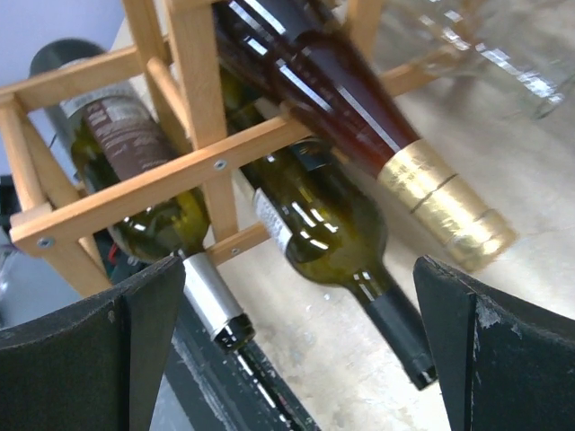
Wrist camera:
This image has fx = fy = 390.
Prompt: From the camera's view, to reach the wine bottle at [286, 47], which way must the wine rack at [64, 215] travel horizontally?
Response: right

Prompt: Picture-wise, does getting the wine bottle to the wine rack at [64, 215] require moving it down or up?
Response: down

